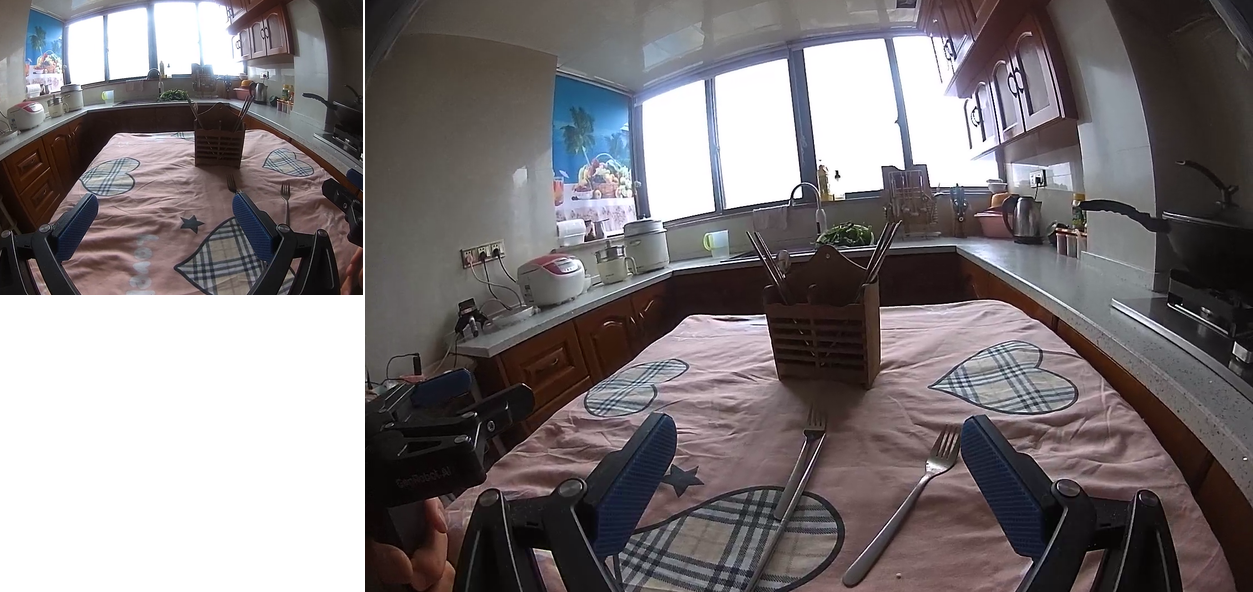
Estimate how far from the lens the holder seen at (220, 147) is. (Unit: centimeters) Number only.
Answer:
46.4
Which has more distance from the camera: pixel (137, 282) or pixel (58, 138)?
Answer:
pixel (58, 138)
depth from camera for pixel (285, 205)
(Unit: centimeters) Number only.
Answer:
30.0
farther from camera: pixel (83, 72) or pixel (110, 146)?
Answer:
pixel (83, 72)
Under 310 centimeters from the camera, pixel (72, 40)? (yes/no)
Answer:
Yes
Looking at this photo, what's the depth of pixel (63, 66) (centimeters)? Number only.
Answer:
174.5
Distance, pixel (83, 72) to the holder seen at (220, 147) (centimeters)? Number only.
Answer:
240.4
